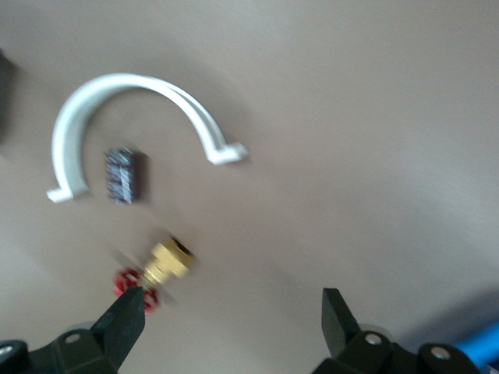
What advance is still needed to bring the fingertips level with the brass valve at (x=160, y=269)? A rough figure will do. about 128 mm
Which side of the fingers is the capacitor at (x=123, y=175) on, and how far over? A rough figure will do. 105 mm left
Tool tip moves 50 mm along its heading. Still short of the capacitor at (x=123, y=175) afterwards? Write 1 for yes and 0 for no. 1
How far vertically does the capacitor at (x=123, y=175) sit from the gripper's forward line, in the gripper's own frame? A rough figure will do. 66 mm up
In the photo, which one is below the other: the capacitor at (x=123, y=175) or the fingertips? the fingertips
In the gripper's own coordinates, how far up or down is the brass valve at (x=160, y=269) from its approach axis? 26 mm down
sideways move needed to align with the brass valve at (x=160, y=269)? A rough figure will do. 80 mm left
